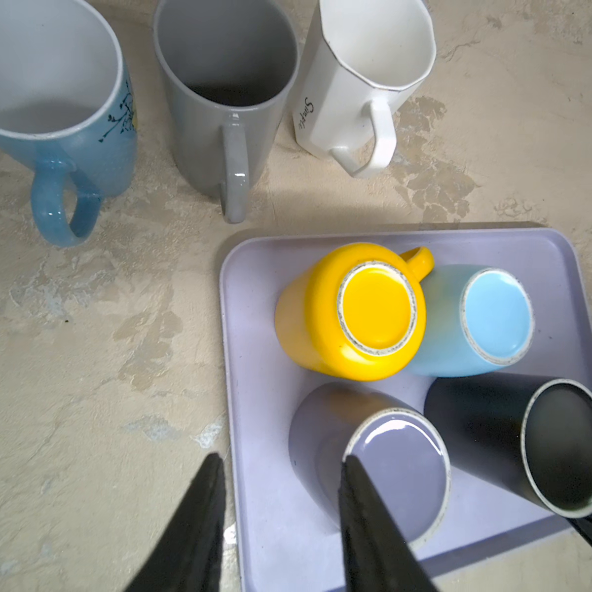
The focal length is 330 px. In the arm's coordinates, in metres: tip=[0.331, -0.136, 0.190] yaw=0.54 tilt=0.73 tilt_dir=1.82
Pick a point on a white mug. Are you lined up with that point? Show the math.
White mug: pixel (369, 50)
Spot straight below the gripper: (236, 408)
Error right in the image ≈ 0.088 m
Error up in the image ≈ 0.252 m
Image right, in the arm's axes = (cos(yaw), sin(yaw)) = (cos(0.54), sin(0.54)) = (0.858, 0.514)
Image up, in the arm's axes = (-sin(yaw), cos(yaw)) = (-0.514, 0.858)
Move = error right · image right + error up · image up = 0.088 · (0.858, 0.514) + 0.252 · (-0.514, 0.858) = (-0.054, 0.261) m
Goal = tip + move = (0.331, -0.136) + (-0.054, 0.261) = (0.277, 0.125) m
Length of the move = √((-0.054)² + 0.261²) = 0.267 m
Lined up (within 0.02 m)? 0.267 ≥ 0.02, so no
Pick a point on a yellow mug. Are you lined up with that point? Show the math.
Yellow mug: pixel (350, 311)
Spot straight below the gripper: (236, 408)
Error right in the image ≈ 0.053 m
Error up in the image ≈ 0.058 m
Image right, in the arm's axes = (cos(yaw), sin(yaw)) = (cos(0.54), sin(0.54)) = (0.858, 0.514)
Image up, in the arm's axes = (-sin(yaw), cos(yaw)) = (-0.514, 0.858)
Move = error right · image right + error up · image up = 0.053 · (0.858, 0.514) + 0.058 · (-0.514, 0.858) = (0.016, 0.077) m
Goal = tip + move = (0.331, -0.136) + (0.016, 0.077) = (0.347, -0.059) m
Length of the move = √(0.016² + 0.077²) = 0.079 m
Lined up (within 0.02 m)? 0.079 ≥ 0.02, so no
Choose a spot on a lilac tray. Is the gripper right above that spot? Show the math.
Lilac tray: pixel (290, 545)
Spot straight below the gripper: (236, 408)
Error right in the image ≈ 0.045 m
Error up in the image ≈ -0.094 m
Image right, in the arm's axes = (cos(yaw), sin(yaw)) = (cos(0.54), sin(0.54)) = (0.858, 0.514)
Image up, in the arm's axes = (-sin(yaw), cos(yaw)) = (-0.514, 0.858)
Move = error right · image right + error up · image up = 0.045 · (0.858, 0.514) + (-0.094) · (-0.514, 0.858) = (0.087, -0.058) m
Goal = tip + move = (0.331, -0.136) + (0.087, -0.058) = (0.418, -0.194) m
Length of the move = √(0.087² + (-0.058)²) = 0.105 m
Lined up (within 0.02 m)? 0.105 ≥ 0.02, so no
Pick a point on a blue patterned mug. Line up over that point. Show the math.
Blue patterned mug: pixel (27, 60)
Spot straight below the gripper: (236, 408)
Error right in the image ≈ -0.136 m
Error up in the image ≈ 0.199 m
Image right, in the arm's axes = (cos(yaw), sin(yaw)) = (cos(0.54), sin(0.54)) = (0.858, 0.514)
Image up, in the arm's axes = (-sin(yaw), cos(yaw)) = (-0.514, 0.858)
Move = error right · image right + error up · image up = -0.136 · (0.858, 0.514) + 0.199 · (-0.514, 0.858) = (-0.219, 0.101) m
Goal = tip + move = (0.331, -0.136) + (-0.219, 0.101) = (0.112, -0.035) m
Length of the move = √((-0.219)² + 0.101²) = 0.241 m
Lined up before moving (within 0.02 m)? 0.241 ≥ 0.02, so no
